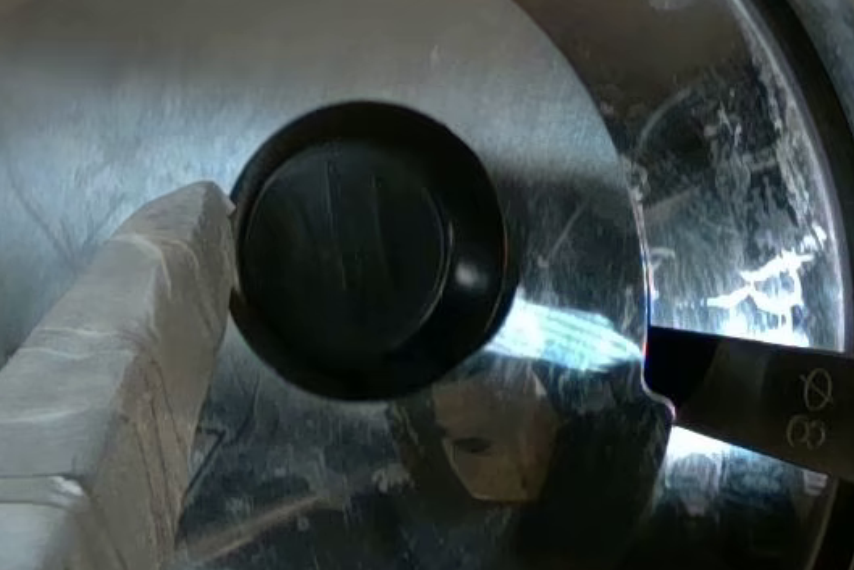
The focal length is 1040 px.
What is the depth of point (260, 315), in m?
0.15
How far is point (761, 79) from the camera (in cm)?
17.6
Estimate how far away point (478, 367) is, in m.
0.17
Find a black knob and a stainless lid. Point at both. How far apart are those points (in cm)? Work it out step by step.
Black knob: pixel (370, 243), depth: about 15.1 cm
Stainless lid: pixel (83, 44), depth: about 18.8 cm
Offset in the image plane: about 7.0 cm
Depth offset = 18.8 - 15.1 = 3.7 cm
Total distance = sqrt(offset in the image plane^2 + depth offset^2) = sqrt(7.0^2 + 3.7^2) = 7.9 cm
